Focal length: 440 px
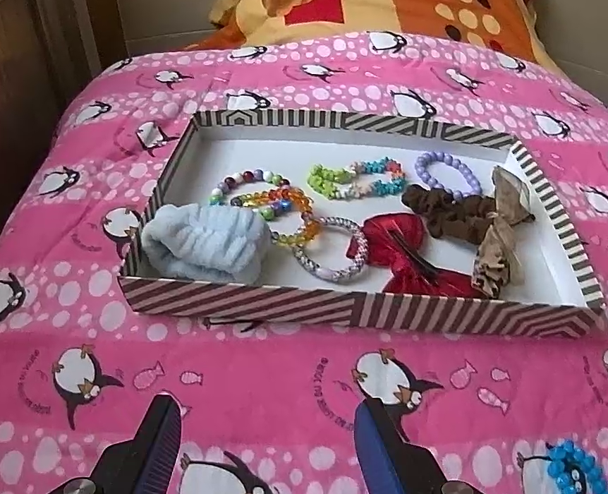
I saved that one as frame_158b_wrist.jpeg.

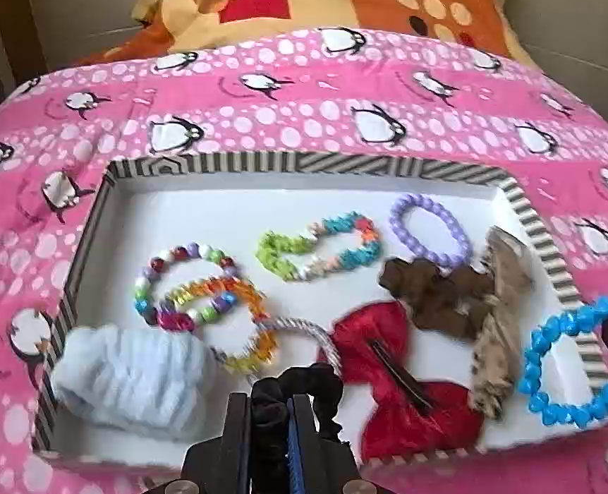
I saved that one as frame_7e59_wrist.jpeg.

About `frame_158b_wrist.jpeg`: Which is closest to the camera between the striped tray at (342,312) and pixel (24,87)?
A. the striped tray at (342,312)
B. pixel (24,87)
A.
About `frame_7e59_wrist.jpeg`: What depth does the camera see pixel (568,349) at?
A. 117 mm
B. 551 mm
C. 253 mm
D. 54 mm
C.
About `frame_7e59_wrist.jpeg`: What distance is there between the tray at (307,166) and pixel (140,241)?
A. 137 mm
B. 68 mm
A.
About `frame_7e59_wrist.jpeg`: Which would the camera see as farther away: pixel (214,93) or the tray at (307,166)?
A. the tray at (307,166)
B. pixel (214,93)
B.
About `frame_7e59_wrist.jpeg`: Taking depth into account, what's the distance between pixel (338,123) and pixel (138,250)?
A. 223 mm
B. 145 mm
A.
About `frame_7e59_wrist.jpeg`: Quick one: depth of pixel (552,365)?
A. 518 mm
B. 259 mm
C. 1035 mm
B.
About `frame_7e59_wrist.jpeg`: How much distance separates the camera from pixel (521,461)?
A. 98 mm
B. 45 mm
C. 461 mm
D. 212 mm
D.
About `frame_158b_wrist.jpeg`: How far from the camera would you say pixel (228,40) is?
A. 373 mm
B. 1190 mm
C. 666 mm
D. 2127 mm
C.
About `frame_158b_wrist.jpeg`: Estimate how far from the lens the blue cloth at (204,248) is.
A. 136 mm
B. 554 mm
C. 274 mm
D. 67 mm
C.
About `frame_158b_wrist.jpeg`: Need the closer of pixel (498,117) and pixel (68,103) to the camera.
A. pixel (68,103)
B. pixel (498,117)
B.
